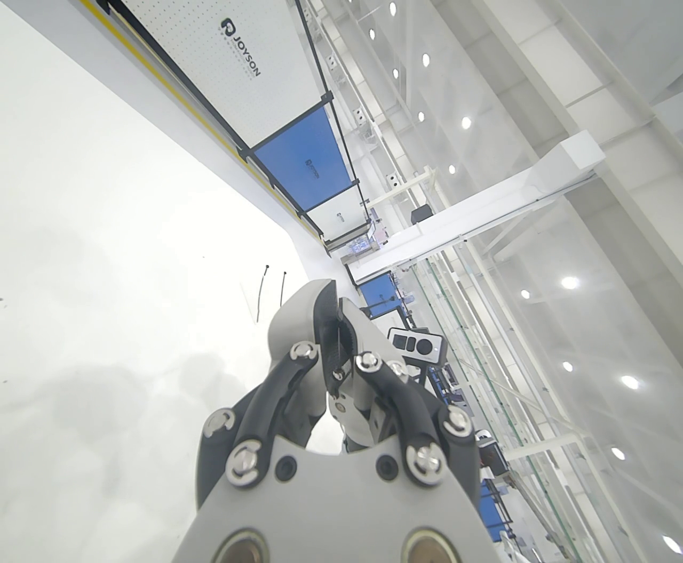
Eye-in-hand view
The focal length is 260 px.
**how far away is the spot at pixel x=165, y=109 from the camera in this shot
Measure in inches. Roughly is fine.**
51in.

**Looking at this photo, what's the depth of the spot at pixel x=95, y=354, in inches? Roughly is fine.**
7in.

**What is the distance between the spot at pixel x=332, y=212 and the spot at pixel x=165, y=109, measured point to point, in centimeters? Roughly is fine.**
215cm.

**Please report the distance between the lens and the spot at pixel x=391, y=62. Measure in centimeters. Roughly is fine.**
478cm.

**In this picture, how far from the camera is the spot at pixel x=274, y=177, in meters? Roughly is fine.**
2.39m.

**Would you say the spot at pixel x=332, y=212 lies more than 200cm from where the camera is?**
Yes.

